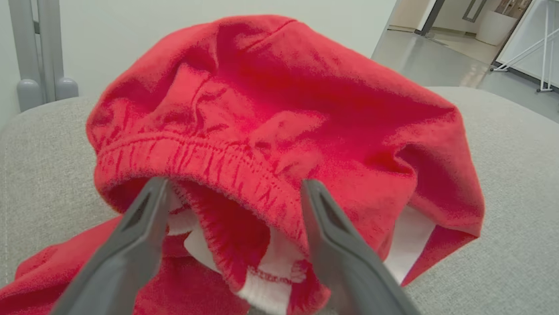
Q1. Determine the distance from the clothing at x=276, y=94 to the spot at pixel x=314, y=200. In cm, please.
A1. I get 6.0cm.

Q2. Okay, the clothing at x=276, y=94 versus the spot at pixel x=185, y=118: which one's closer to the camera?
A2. The spot at pixel x=185, y=118 is nearer the lens.

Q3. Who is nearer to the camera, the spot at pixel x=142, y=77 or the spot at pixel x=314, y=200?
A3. Pretty sure it's the spot at pixel x=314, y=200.

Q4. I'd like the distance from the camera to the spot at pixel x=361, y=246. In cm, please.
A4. It's roughly 8.2cm from the lens.

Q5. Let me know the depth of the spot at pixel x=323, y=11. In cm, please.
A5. 90.6cm from the camera.

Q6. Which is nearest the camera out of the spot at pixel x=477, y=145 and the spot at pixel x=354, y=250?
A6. The spot at pixel x=354, y=250 is the nearer one.

